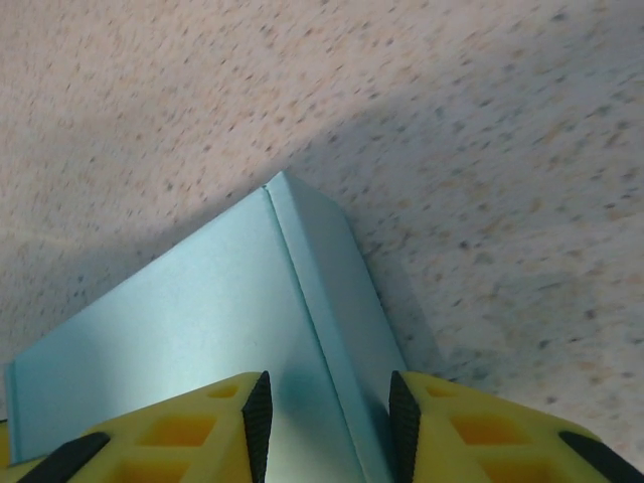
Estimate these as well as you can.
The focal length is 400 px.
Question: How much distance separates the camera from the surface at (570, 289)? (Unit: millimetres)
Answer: 112 millimetres

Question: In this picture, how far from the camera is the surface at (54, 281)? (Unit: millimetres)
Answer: 228 millimetres

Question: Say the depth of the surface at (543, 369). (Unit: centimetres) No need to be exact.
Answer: 11 centimetres

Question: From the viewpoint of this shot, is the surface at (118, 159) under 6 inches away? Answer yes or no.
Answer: No

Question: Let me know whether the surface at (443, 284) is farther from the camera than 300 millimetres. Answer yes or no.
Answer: No

